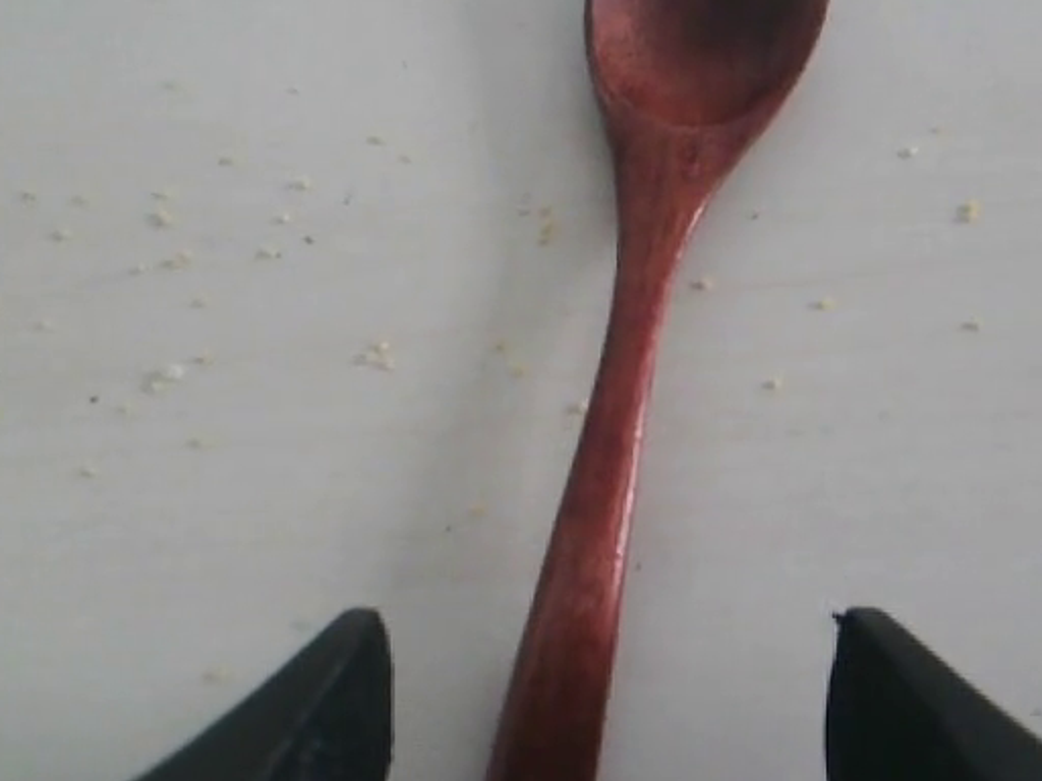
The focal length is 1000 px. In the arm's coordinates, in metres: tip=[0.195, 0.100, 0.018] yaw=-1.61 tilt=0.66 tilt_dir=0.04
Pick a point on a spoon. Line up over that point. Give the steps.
Spoon: pixel (697, 49)
Spot straight below the gripper: (620, 688)
Gap right in the image: about 0.013 m
Gap up in the image: about 0.112 m
Image right, in the arm's axes = (cos(yaw), sin(yaw)) = (cos(-1.61), sin(-1.61)) = (-0.039, -0.999)
Image up, in the arm's axes = (-sin(yaw), cos(yaw)) = (0.999, -0.039)
Move = gap right * image right + gap up * image up = 0.013 * (-0.039, -0.999) + 0.112 * (0.999, -0.039) = (0.111, -0.017) m
New position = tip + move = (0.195, 0.100) + (0.111, -0.017) = (0.306, 0.083) m
Distance to move = sqrt(0.111^2 + (-0.017)^2) = 0.112 m
Lined up before the move (within 0.02 m)? 0.112 >= 0.02, so no
